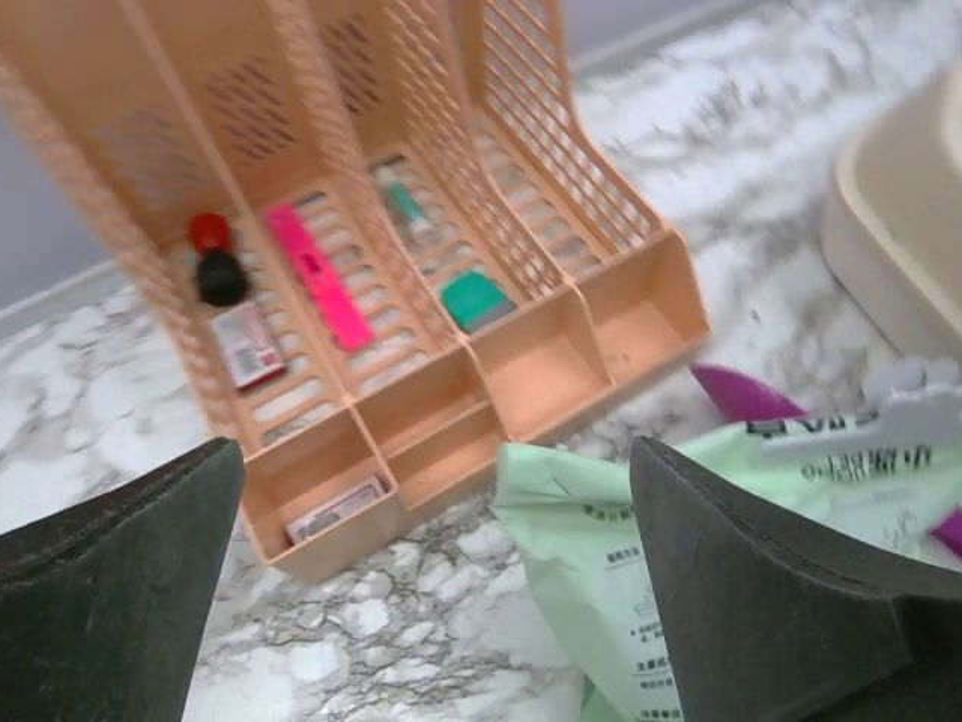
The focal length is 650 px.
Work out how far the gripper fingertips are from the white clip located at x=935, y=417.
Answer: I'd put it at 0.277 m.
